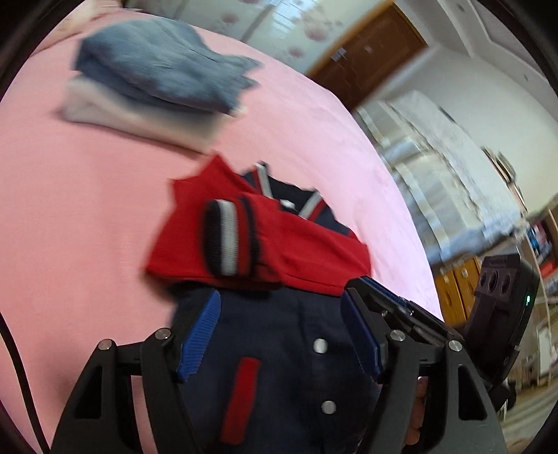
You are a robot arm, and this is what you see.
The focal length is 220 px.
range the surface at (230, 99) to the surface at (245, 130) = 0.15 metres
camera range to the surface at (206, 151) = 0.26 metres
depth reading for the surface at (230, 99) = 0.21 metres
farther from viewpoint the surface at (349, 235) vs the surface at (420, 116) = the surface at (420, 116)
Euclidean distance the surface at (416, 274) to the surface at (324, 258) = 0.40 metres
